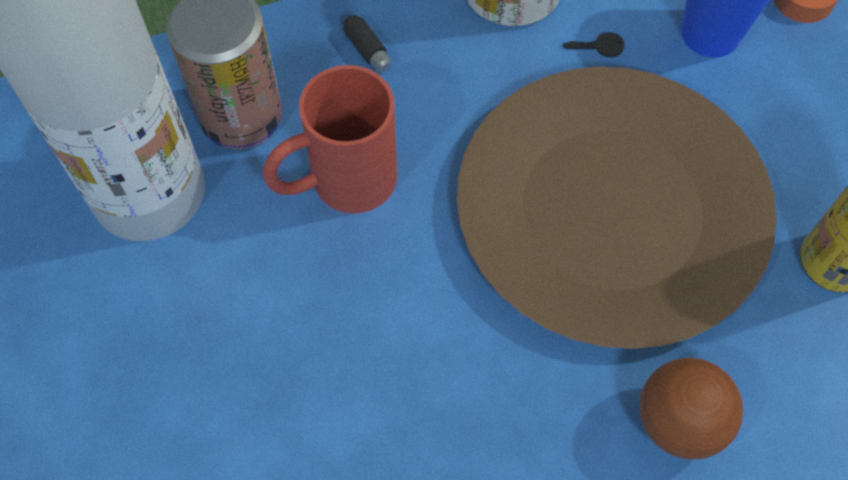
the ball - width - 0.06 m
